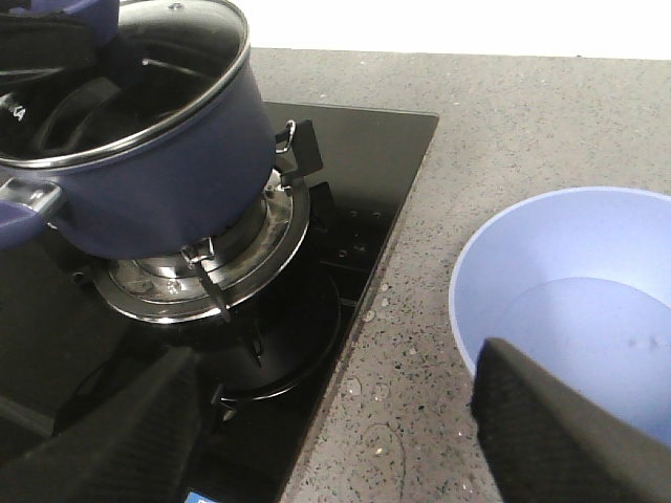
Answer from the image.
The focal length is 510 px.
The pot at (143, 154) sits 7 inches from the gripper's fingertips.
